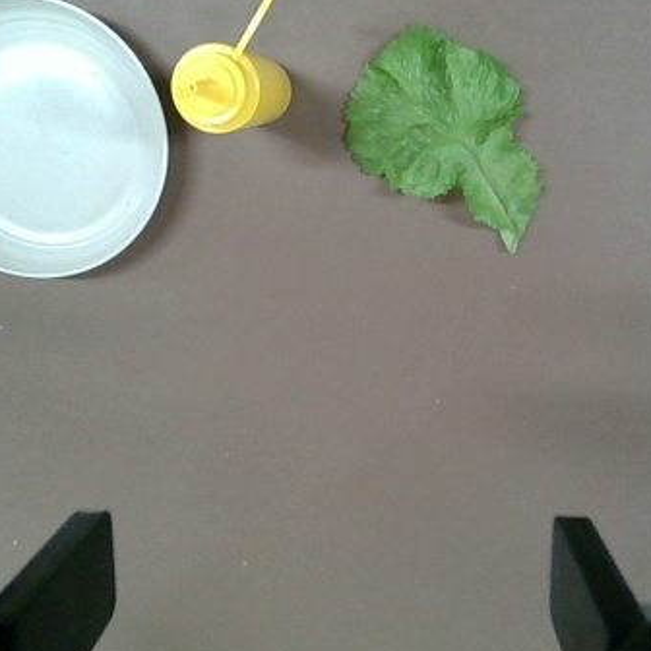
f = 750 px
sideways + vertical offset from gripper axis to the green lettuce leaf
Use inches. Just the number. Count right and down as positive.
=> +1.8, -4.8
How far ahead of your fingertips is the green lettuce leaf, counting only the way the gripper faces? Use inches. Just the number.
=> 14.7
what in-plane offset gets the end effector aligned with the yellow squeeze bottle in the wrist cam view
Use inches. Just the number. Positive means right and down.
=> -2.8, -4.8
